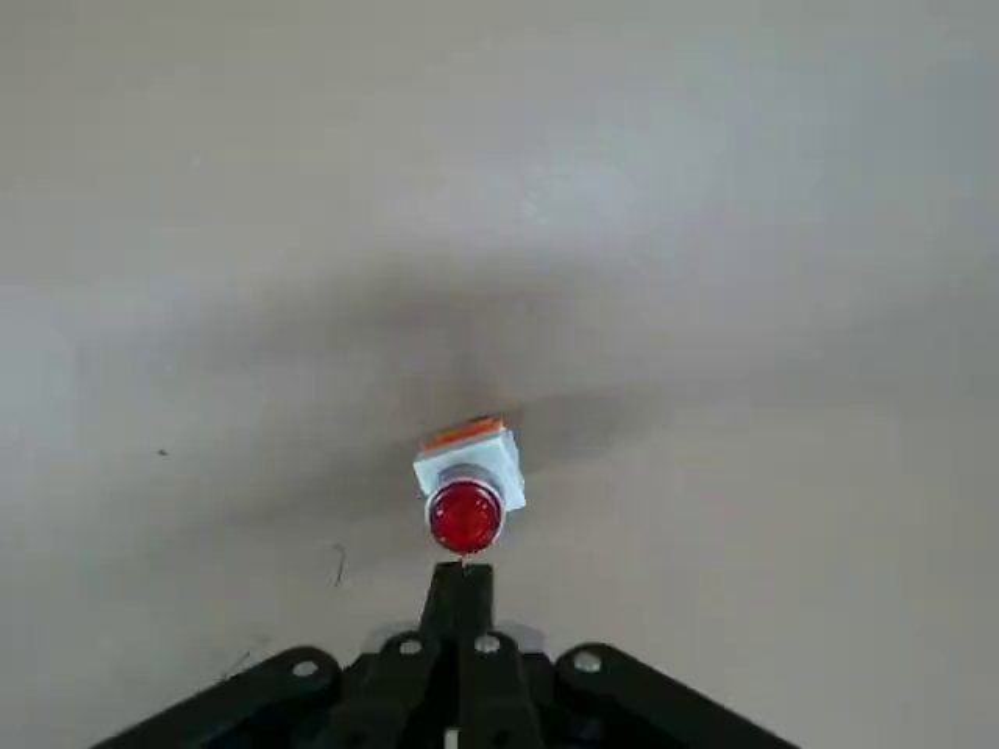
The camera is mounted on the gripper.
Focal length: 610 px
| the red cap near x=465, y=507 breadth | 24mm |
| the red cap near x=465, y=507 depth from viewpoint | 201mm |
